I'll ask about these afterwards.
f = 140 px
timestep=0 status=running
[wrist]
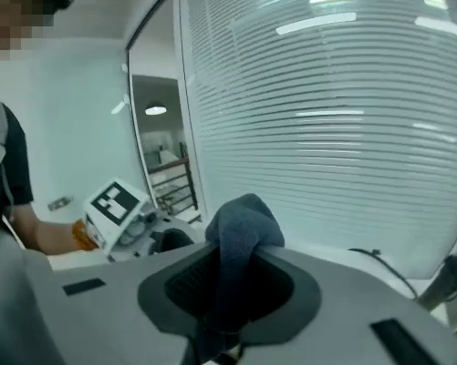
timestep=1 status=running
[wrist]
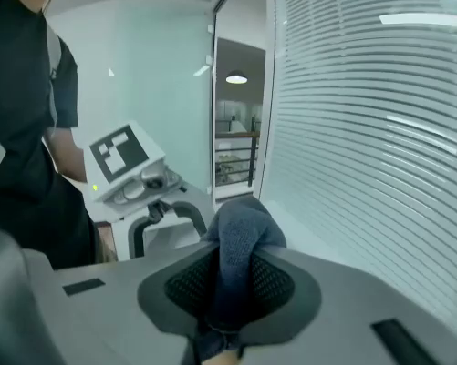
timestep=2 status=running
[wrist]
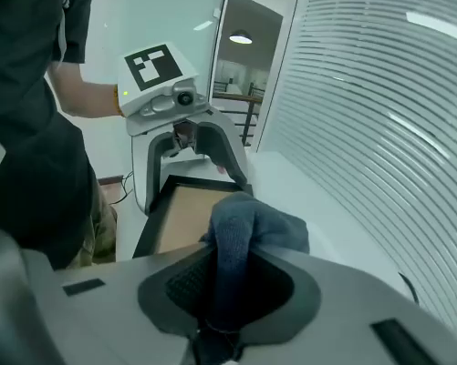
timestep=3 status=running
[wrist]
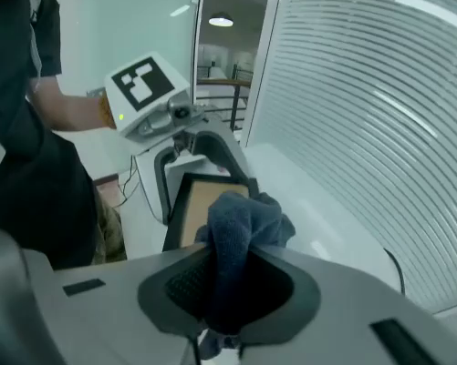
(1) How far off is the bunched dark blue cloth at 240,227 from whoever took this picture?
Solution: That's 86 mm.
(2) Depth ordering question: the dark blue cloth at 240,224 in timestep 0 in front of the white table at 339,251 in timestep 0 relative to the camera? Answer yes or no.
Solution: yes
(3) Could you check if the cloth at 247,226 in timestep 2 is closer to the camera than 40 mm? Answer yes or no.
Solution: no
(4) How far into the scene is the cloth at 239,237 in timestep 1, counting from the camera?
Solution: Maybe 85 mm.
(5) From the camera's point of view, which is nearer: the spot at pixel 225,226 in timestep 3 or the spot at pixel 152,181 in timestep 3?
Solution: The spot at pixel 225,226 in timestep 3 is in front.
